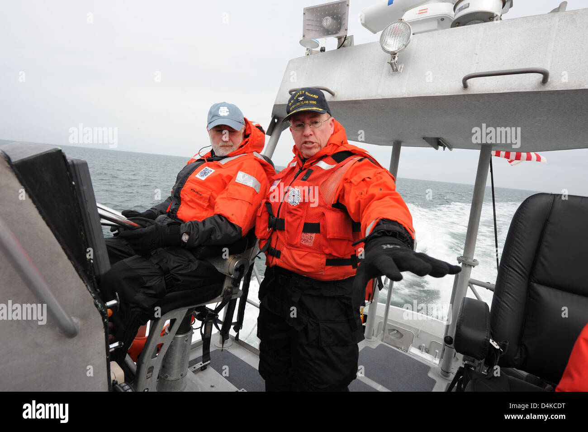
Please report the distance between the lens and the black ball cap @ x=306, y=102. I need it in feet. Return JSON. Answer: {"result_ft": 5}
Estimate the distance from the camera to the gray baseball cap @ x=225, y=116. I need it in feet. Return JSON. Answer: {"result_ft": 6}
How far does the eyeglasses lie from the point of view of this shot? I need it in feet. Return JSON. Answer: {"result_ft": 5}
